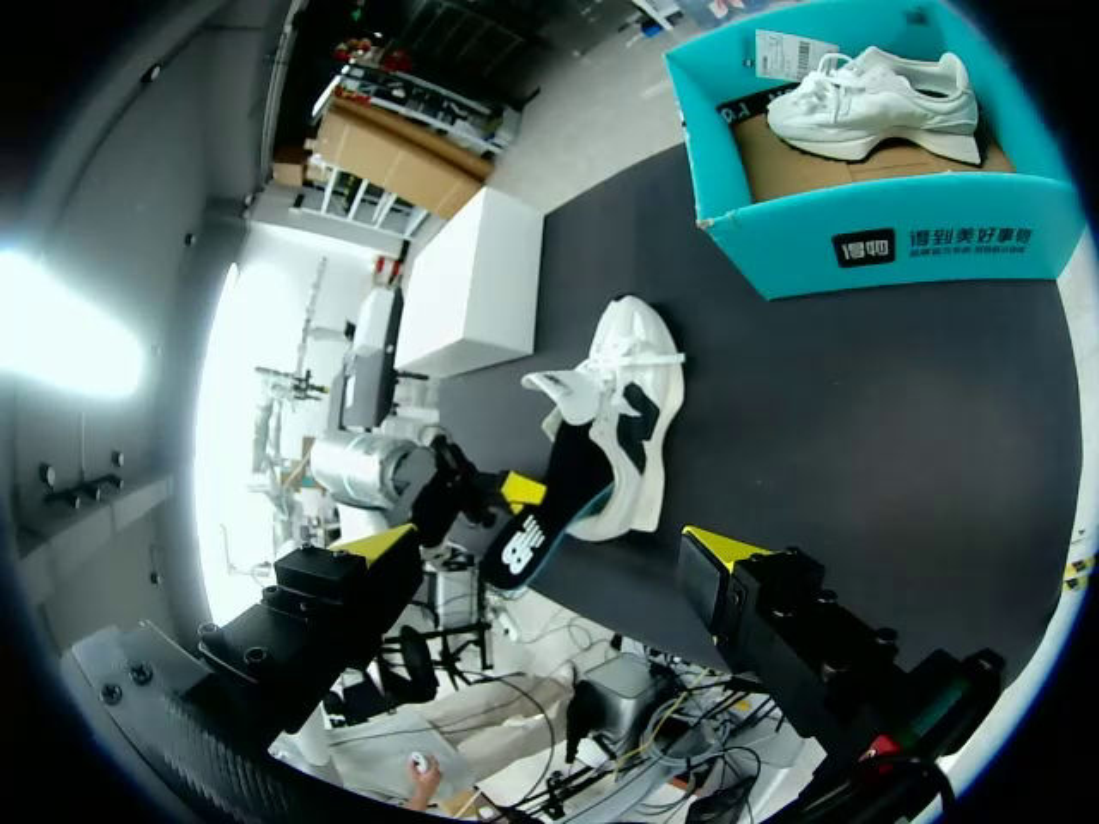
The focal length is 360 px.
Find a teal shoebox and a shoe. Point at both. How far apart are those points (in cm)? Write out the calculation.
Teal shoebox: at (795, 232), depth ≈ 20.3 cm
Shoe: at (624, 390), depth ≈ 37.9 cm
Difference in the image plane ≈ 15.4 cm
Depth difference = 37.9 - 20.3 = 17.6 cm
Total distance = √(difference in the image plane² + depth difference²) = √(15.4² + 17.6²) = 23.4 cm
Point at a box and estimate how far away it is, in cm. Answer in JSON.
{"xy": [352, 141], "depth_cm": 226.7}
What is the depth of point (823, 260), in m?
0.224
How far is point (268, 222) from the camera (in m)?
3.264
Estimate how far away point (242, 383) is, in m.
3.159
